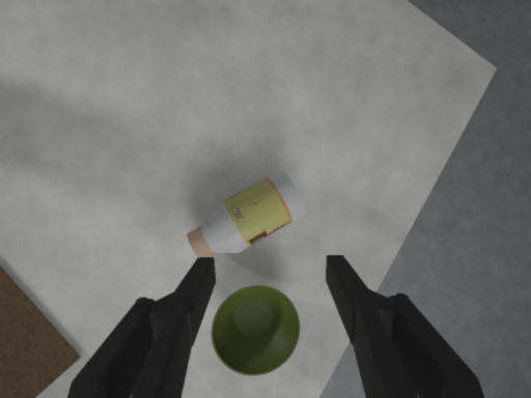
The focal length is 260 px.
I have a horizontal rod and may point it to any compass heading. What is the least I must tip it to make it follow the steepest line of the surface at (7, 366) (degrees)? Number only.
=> 43
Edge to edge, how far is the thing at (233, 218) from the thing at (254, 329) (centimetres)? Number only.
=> 3.2
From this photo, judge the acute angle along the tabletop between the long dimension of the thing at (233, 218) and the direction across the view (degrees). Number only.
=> 29
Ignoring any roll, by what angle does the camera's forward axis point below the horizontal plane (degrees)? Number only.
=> 82
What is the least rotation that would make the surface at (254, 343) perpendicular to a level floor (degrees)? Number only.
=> 41
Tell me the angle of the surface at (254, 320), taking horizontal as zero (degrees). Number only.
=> 0
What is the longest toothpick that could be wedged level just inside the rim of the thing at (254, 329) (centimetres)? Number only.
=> 7.9
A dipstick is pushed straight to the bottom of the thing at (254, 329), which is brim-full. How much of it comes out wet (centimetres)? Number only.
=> 2.9
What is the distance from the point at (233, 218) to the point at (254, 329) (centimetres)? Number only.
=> 12.6
